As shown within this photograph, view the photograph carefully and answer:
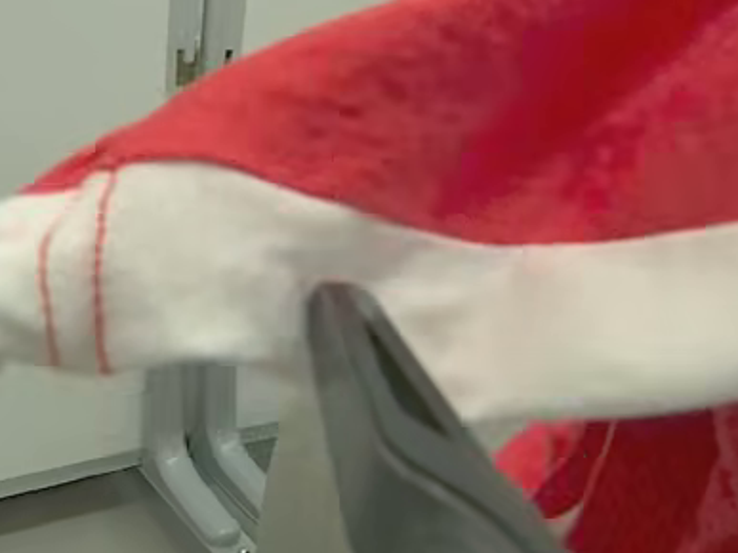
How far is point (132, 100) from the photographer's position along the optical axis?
81.0cm

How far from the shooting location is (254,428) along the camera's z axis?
103.1 centimetres

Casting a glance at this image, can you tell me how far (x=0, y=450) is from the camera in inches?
33.28

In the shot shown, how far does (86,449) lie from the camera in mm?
909
